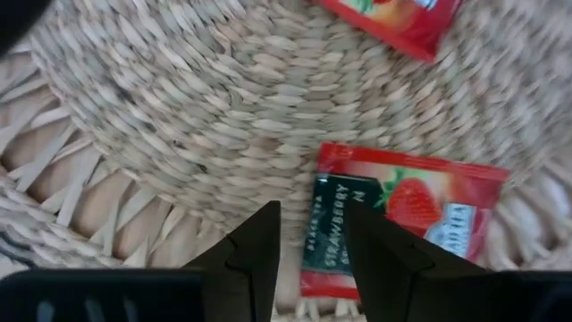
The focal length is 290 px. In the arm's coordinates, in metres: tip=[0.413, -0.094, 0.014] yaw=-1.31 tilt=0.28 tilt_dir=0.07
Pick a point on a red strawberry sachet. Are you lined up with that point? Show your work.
Red strawberry sachet: at (433, 193)
Spot straight below the gripper: (309, 205)
Gap right in the image ≈ 0.054 m
Gap up in the image ≈ 0.005 m
Image right, in the arm's axes = (cos(yaw), sin(yaw)) = (cos(-1.31), sin(-1.31)) = (0.258, -0.966)
Image up, in the arm's axes = (-sin(yaw), cos(yaw)) = (0.966, 0.258)
Move = gap right × image right + gap up × image up = 0.054 × (0.258, -0.966) + 0.005 × (0.966, 0.258) = (0.019, -0.051) m
New position = tip + move = (0.413, -0.094) + (0.019, -0.051) = (0.432, -0.145) m
Distance to move = √(0.019² + (-0.051)²) = 0.054 m
Lined up (within 0.02 m)? 0.054 ≥ 0.02, so no
